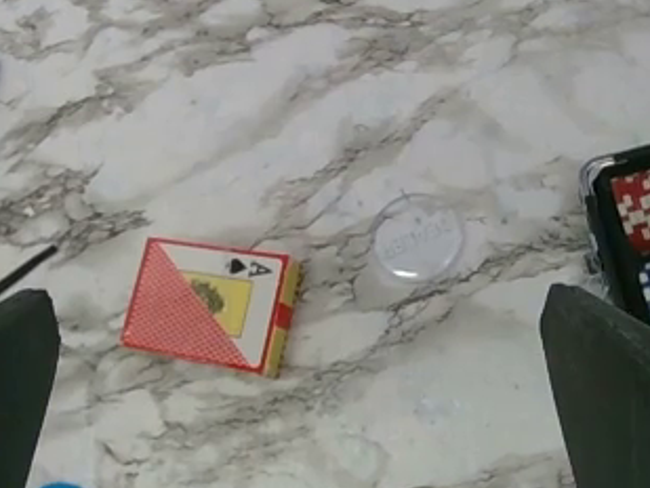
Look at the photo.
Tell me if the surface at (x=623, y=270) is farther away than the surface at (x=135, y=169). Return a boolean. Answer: False
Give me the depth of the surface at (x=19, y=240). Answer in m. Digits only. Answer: 0.535
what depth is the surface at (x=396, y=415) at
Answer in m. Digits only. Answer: 0.431
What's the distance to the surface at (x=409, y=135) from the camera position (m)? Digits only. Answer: 0.473
